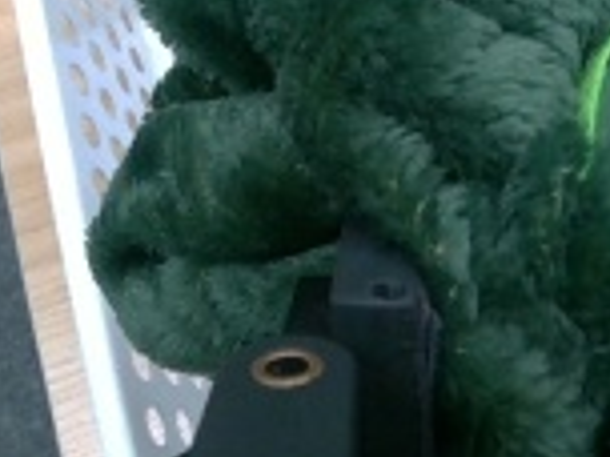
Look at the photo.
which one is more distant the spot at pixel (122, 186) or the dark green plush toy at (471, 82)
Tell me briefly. the spot at pixel (122, 186)
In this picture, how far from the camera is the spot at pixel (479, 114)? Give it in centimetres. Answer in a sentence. I'd estimate 7 cm.
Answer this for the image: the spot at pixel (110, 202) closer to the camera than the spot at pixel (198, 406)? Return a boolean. true
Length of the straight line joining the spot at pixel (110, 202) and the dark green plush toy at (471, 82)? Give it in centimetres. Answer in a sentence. I get 6 cm.
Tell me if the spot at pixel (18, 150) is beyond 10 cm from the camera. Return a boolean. true
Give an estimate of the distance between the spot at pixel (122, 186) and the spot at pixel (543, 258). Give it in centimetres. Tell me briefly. ~6 cm
